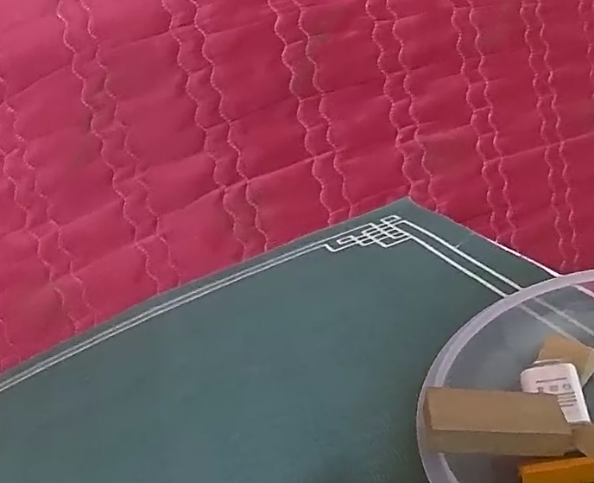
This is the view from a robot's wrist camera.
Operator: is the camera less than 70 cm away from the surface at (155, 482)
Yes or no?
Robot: Yes
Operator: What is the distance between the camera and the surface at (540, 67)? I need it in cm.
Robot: 60.2
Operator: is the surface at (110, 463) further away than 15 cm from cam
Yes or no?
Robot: Yes
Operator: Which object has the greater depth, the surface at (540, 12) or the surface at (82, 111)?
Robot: surface at (540, 12)
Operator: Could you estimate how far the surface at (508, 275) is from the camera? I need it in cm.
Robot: 38.3
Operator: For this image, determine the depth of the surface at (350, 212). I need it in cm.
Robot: 59.1
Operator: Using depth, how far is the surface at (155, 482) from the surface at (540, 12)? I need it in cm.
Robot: 65.1
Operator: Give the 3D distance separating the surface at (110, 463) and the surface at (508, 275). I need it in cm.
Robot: 31.8
